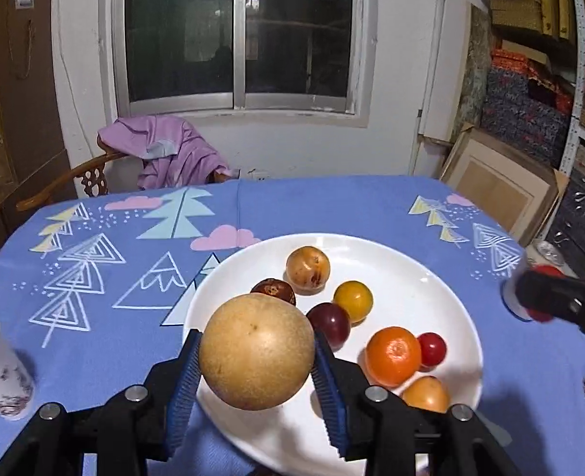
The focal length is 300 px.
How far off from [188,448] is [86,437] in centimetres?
14.1

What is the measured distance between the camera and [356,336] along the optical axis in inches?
9.91

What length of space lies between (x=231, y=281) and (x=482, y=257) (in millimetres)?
373

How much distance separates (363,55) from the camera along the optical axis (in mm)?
1187

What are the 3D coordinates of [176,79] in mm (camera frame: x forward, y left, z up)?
(1136, 496, 735)

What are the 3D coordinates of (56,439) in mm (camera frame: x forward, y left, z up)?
(42, 56, -48)

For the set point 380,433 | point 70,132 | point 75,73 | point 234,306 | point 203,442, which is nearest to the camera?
point 380,433

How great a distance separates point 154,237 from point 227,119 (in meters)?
0.967

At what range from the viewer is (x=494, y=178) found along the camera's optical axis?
1.094 meters

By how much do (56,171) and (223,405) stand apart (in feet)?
4.038

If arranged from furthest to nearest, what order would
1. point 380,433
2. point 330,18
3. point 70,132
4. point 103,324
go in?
point 330,18 > point 70,132 > point 103,324 > point 380,433

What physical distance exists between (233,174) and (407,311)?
61.5 centimetres

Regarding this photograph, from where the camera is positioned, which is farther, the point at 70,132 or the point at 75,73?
the point at 70,132

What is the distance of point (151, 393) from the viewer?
0.223ft

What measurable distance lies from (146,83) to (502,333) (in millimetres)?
1475

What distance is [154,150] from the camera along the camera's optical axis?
873mm

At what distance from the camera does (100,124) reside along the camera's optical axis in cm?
101.5

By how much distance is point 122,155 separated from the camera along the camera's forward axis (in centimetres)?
88.5

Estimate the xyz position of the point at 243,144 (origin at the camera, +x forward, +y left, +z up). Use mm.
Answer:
(1247, 208, 413)

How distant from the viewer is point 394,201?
49.9cm

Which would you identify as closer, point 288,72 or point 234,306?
point 234,306

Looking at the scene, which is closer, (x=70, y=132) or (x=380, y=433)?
(x=380, y=433)

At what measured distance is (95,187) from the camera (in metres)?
0.886
